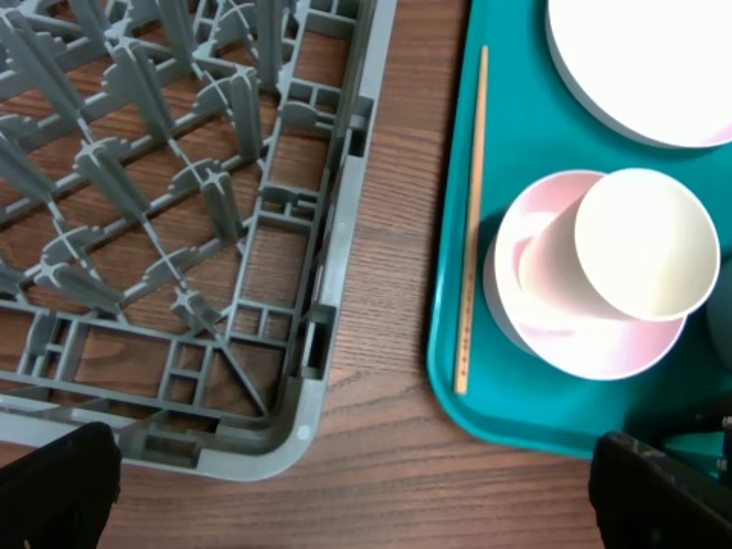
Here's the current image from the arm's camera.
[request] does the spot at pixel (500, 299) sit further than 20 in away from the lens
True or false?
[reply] False
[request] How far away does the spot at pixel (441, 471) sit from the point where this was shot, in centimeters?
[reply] 28.9 cm
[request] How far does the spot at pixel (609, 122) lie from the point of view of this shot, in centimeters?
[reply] 35.1 cm
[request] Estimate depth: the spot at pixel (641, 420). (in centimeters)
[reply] 31.6 cm
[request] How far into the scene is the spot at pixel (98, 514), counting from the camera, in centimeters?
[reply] 8.8 cm
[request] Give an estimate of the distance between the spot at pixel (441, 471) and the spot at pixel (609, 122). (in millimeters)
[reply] 264 mm
